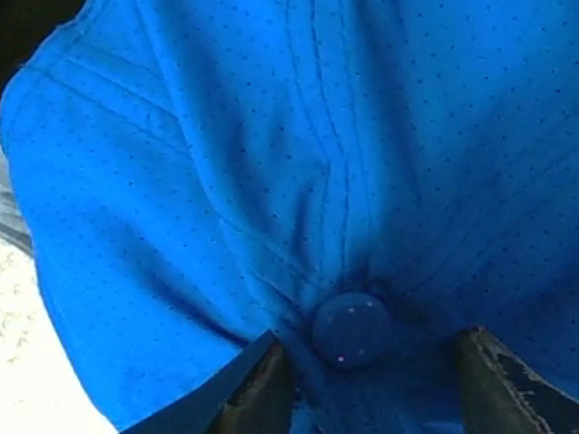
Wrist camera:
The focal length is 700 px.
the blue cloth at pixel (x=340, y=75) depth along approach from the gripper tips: 3.9 cm
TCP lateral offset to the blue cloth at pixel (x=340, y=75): 0.8 cm left
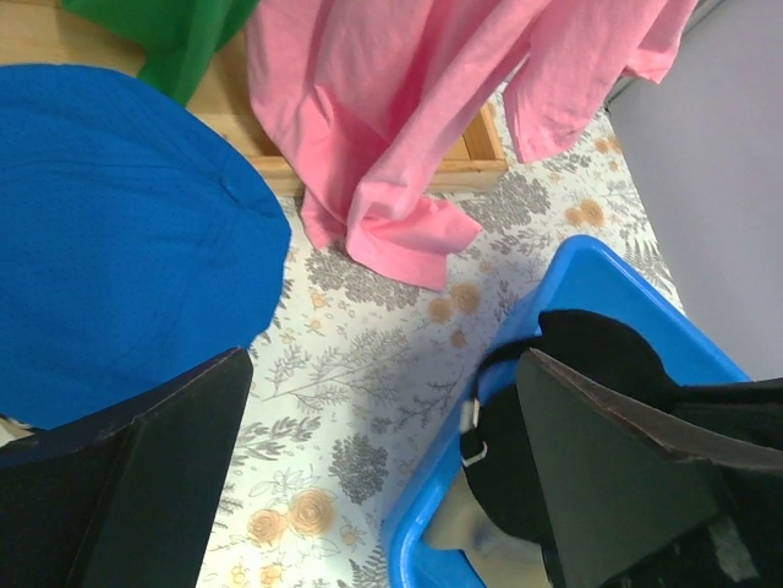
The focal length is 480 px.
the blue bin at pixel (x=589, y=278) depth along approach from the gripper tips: 27.1 cm
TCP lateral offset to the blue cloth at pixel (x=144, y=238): 10.9 cm left
